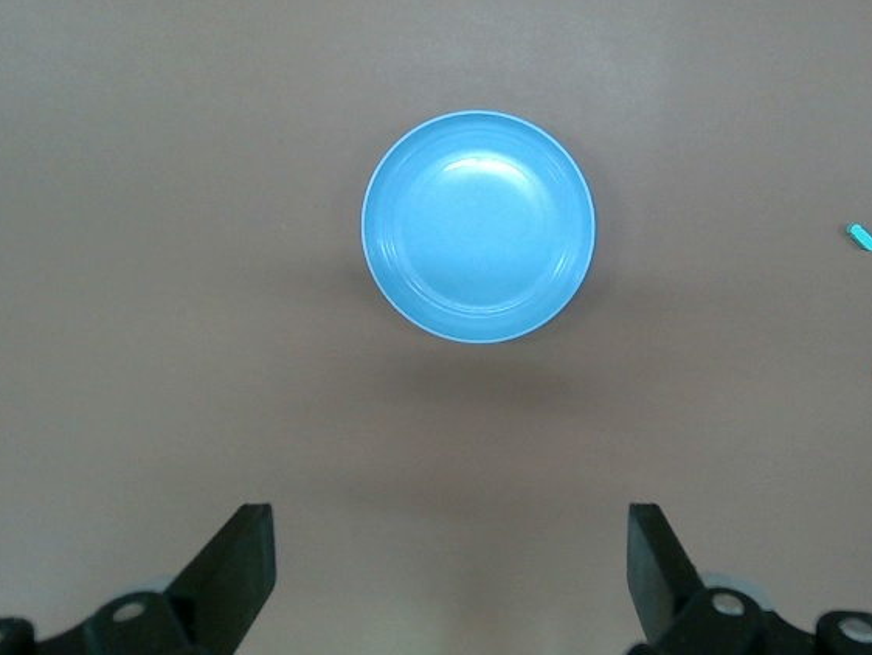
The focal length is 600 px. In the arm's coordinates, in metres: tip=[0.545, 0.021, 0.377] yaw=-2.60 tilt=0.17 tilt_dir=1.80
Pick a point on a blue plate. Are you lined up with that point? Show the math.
Blue plate: at (477, 213)
Where the gripper would land: (499, 255)
Error right in the picture ≈ -0.020 m
Error up in the picture ≈ 0.037 m
Picture right, in the arm's axes = (cos(yaw), sin(yaw)) = (cos(-2.60), sin(-2.60)) = (-0.857, -0.516)
Picture up, in the arm's axes = (-sin(yaw), cos(yaw)) = (0.516, -0.857)
Move = error right * picture right + error up * picture up = -0.020 * (-0.857, -0.516) + 0.037 * (0.516, -0.857) = (0.036, -0.021) m
New position = tip + move = (0.545, 0.021) + (0.036, -0.021) = (0.581, 0.000) m
Distance to move = sqrt(0.036^2 + (-0.021)^2) = 0.042 m
Lined up (within 0.02 m)? 0.042 >= 0.02, so no
